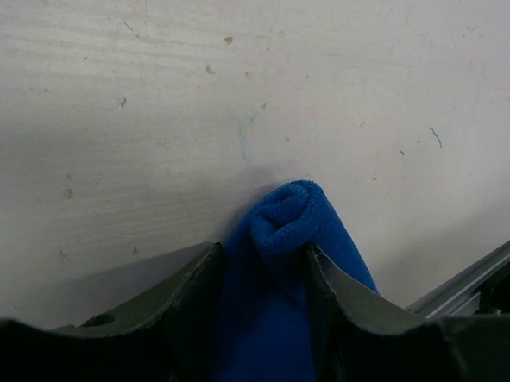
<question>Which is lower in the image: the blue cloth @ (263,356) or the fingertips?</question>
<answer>the blue cloth @ (263,356)</answer>
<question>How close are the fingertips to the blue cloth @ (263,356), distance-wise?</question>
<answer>56 mm</answer>
